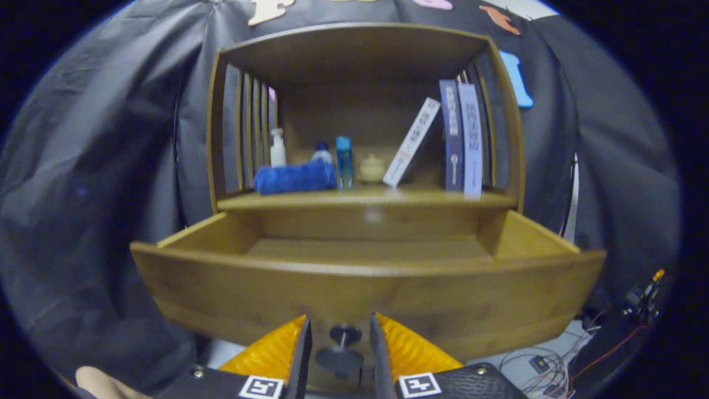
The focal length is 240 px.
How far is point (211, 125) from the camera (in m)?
0.34
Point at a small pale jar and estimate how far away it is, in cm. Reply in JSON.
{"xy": [372, 168], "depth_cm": 56.1}
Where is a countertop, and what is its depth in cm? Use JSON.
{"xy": [373, 199], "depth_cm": 36.2}
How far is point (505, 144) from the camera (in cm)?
61.5
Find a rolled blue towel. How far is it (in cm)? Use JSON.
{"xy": [294, 177], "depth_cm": 44.3}
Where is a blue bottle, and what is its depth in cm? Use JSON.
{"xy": [344, 163], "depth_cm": 58.7}
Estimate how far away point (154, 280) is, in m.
0.20
